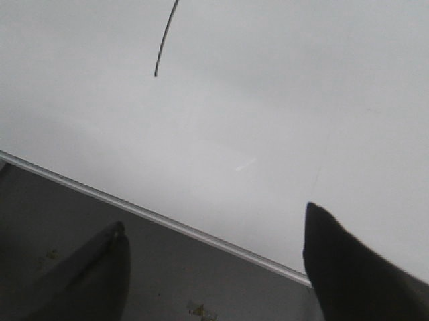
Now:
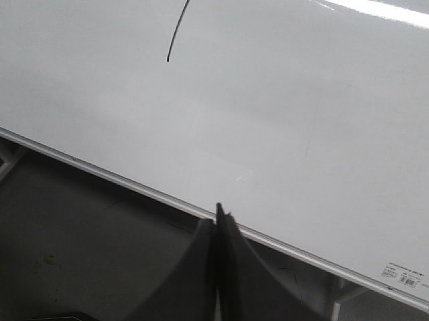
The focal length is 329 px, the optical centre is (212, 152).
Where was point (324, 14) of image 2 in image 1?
[341, 22]
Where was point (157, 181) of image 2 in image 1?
[152, 201]
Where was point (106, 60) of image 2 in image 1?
[86, 72]
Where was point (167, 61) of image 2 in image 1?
[155, 75]
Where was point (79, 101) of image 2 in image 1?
[60, 116]
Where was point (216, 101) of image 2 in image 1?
[214, 119]
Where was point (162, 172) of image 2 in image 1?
[157, 192]
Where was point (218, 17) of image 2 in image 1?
[213, 25]
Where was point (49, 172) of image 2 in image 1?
hidden
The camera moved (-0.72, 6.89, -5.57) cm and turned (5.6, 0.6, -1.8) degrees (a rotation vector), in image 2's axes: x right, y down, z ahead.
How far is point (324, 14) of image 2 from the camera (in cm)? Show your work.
Match in image 1: (341, 22)
Lens distortion: small
With the camera's turn undone = (341, 22) rotated by (-5.6, -0.6, 1.8) degrees = (336, 62)
Shift in y = 62 - 14 = 48 px
Pixels from centre = 62 - 152 = -90 px
Depth = (focal length × move down - pixels from centre × move ahead) / shift = (329 × 6.89 - (-90) × (-5.57)) / 48 = (2266.81 - 501.3) / 48 = 1765.51 / 48 = 36.8 cm
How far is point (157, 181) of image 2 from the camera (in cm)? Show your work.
Match in image 1: (152, 201)
Lens distortion: small
With the camera's turn undone = (152, 201) rotated by (-5.6, -0.6, 1.8) degrees = (145, 233)
Shift in y = 233 - 181 = 52 px
Pixels from centre = 233 - 152 = 81 px
Depth = (focal length × move down - pixels from centre × move ahead) / shift = (329 × 6.89 - 81 × (-5.57)) / 52 = (2266.81 - (-451.17)) / 52 = 2717.98 / 52 = 52.3 cm
